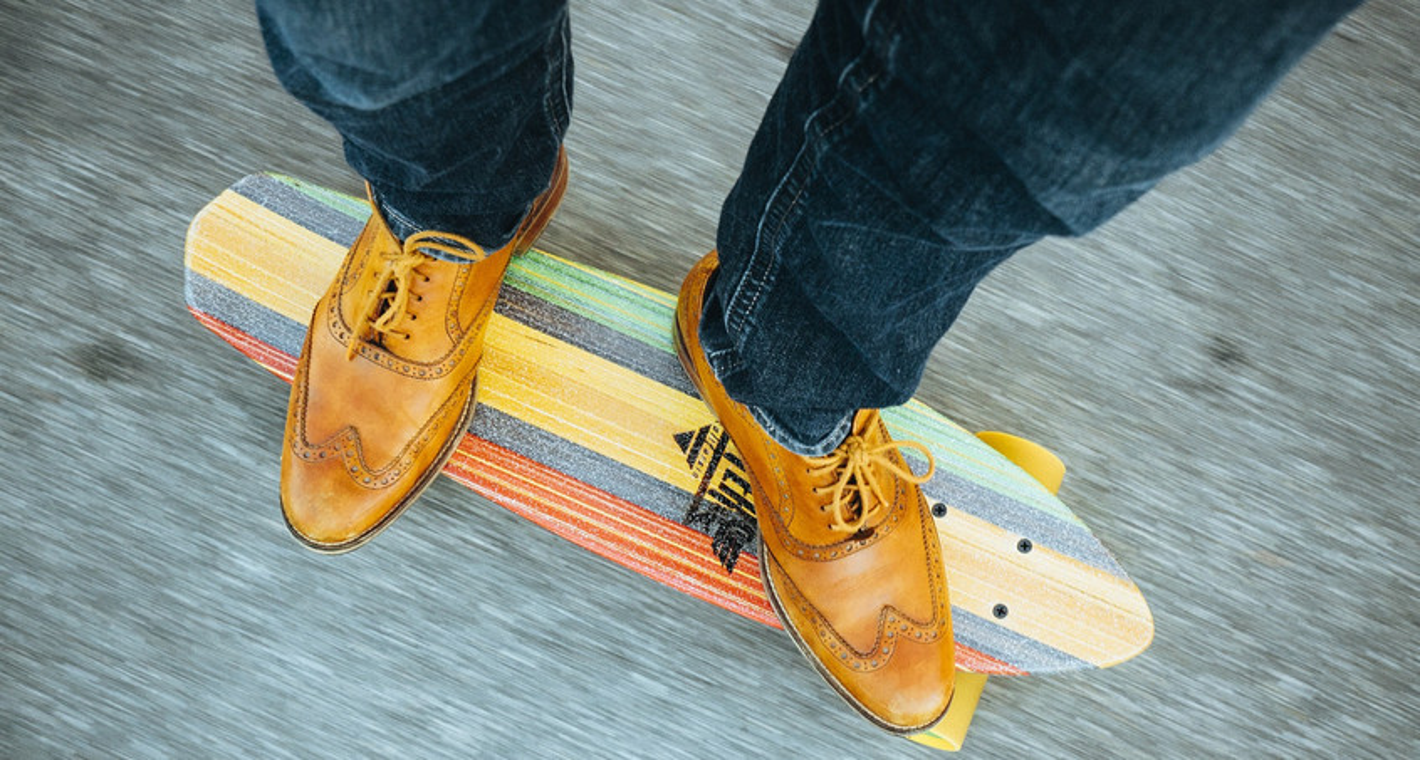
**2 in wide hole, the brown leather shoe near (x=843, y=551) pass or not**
No.

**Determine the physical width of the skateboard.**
6.9 in.

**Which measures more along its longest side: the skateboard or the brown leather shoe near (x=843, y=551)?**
The skateboard.

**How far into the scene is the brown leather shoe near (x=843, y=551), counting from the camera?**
21.3 in.

